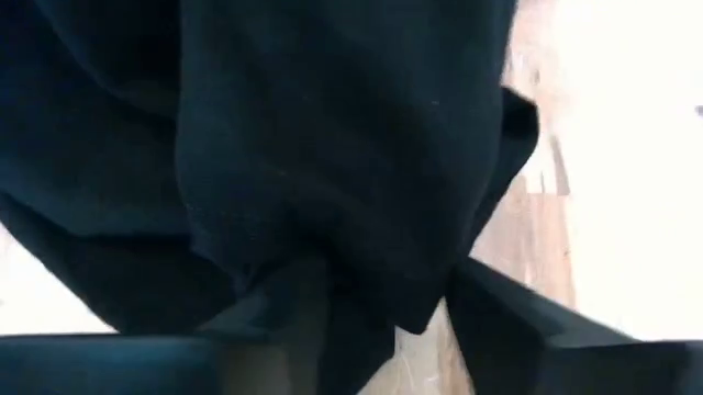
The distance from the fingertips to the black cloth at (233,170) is 5.2 cm.
